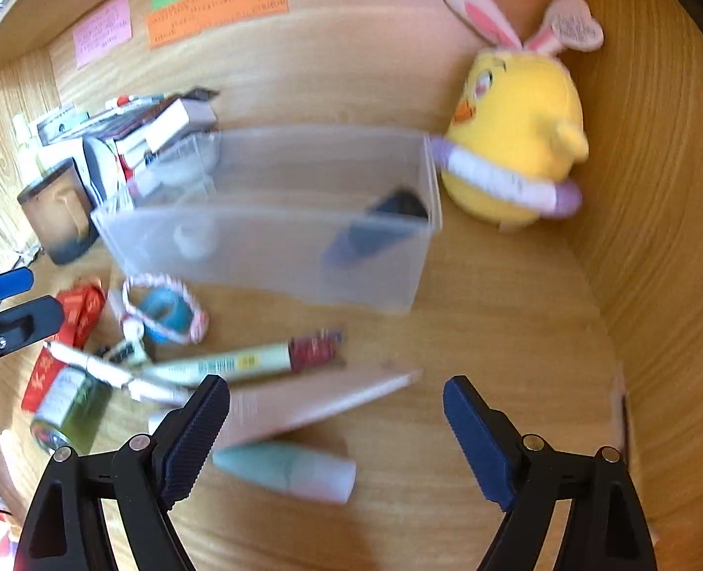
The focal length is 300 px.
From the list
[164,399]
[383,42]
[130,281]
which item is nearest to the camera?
[164,399]

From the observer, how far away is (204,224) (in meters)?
0.169

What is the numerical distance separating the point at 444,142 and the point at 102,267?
358mm

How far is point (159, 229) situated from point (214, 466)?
15.7 centimetres

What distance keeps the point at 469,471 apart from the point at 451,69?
38.1cm

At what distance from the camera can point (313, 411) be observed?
13.1cm

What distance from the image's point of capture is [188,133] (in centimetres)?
31.6

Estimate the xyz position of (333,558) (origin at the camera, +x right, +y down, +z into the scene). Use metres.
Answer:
(-0.006, 0.126, 0.098)

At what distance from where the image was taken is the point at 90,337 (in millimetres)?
184

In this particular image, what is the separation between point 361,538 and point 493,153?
0.860 feet

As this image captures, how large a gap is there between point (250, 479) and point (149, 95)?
1.635 ft

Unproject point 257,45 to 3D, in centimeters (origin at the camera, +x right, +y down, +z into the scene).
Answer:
(-10.9, -29.8, 27.5)

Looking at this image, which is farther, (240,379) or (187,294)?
(187,294)

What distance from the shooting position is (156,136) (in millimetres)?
291

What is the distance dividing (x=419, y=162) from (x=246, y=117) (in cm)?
24.2

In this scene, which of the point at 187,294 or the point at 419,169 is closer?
the point at 187,294

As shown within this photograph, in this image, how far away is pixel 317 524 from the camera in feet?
0.365

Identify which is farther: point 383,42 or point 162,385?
point 383,42

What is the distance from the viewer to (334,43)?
0.271 metres

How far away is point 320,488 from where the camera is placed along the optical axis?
11.4 centimetres

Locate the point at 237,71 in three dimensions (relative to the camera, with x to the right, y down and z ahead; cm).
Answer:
(-14.1, -27.9, 29.9)

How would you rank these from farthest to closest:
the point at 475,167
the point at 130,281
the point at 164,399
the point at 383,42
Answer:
1. the point at 383,42
2. the point at 475,167
3. the point at 130,281
4. the point at 164,399

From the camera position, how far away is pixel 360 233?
0.157m
